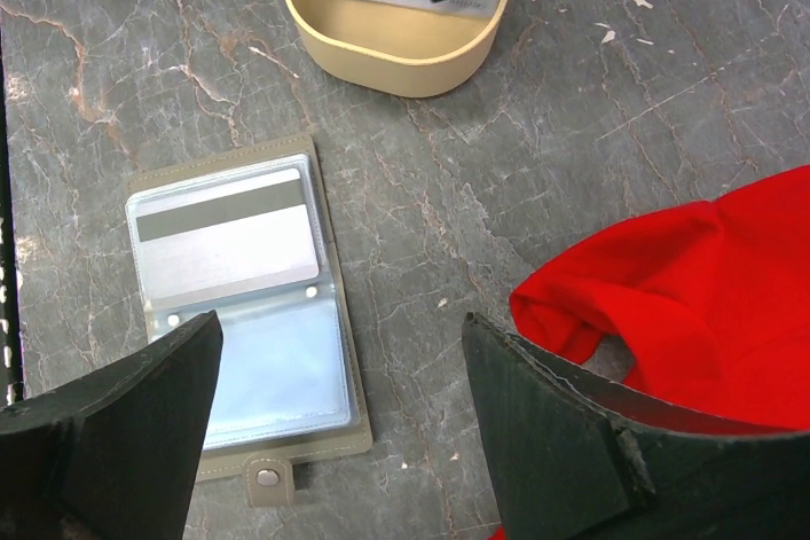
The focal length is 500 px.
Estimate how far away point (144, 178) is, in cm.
26.2
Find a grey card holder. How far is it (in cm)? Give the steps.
Location: (235, 253)
Edges: (214, 157), (285, 503)
Apparent span = √((285 - 214)² + (503 - 157)²) = 353 px
Physical span ≈ 17.1 cm
Distance = focal length · physical span / apparent span = 500 · 17.1 / 353 = 24.2 cm
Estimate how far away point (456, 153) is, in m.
0.249
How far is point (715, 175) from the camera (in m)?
0.234
